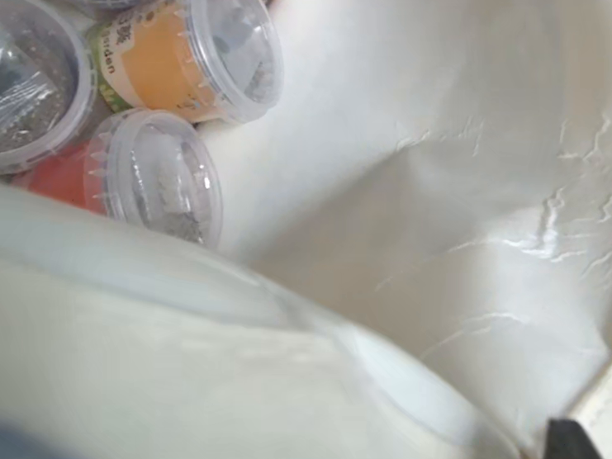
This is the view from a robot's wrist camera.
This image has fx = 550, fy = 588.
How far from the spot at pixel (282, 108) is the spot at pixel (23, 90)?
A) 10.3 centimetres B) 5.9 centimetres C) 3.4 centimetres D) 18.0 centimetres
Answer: A) 10.3 centimetres
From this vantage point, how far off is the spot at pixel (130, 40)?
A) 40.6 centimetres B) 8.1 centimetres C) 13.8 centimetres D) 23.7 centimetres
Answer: D) 23.7 centimetres
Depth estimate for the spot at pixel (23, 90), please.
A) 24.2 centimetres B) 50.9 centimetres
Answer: A) 24.2 centimetres
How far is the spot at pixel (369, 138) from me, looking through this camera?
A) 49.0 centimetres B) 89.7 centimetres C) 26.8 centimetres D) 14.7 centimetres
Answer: C) 26.8 centimetres
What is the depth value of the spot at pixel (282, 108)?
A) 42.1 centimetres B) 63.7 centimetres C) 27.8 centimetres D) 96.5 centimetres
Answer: C) 27.8 centimetres
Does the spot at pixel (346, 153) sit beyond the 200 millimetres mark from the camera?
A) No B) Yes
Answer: B) Yes
